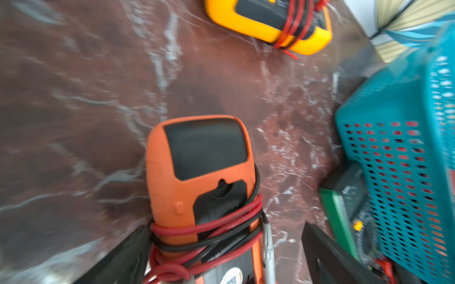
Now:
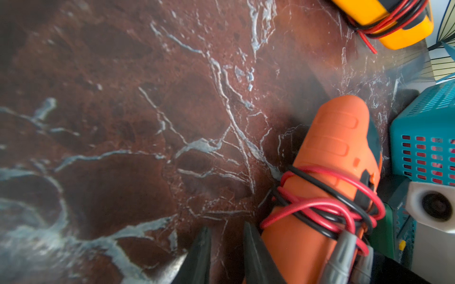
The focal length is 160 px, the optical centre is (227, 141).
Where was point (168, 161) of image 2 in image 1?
[88, 195]
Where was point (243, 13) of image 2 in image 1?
[145, 61]
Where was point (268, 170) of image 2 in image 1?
hidden
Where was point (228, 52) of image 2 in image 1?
[134, 96]
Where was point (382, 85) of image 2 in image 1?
[318, 82]
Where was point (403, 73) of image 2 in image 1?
[342, 66]
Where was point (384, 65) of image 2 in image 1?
[316, 64]
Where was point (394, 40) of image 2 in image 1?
[302, 48]
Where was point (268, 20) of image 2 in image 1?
[172, 60]
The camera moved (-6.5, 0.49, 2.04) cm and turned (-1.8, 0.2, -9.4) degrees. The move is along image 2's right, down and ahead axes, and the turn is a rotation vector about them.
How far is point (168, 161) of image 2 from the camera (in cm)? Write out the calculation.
In image 1: (88, 195)
Lens distortion: small
Corrected for the turn = (88, 195) rotated by (1.8, -0.2, 9.4) degrees = (82, 166)
Disparity in x = 82 - 168 = -86 px
Pixels from centre = 82 - 227 = -145 px
Depth = (focal length * move right - pixels from centre * move ahead) / disparity = (160 * (-6.5) - (-145) * 2.04) / (-86) = (-1040 - (-295.8)) / (-86) = -744.2 / (-86) = 8.7 cm
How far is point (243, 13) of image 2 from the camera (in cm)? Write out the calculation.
In image 1: (145, 61)
Lens distortion: small, but non-square pixels can throw off triangulation
Depth by eye: about 10.4 cm
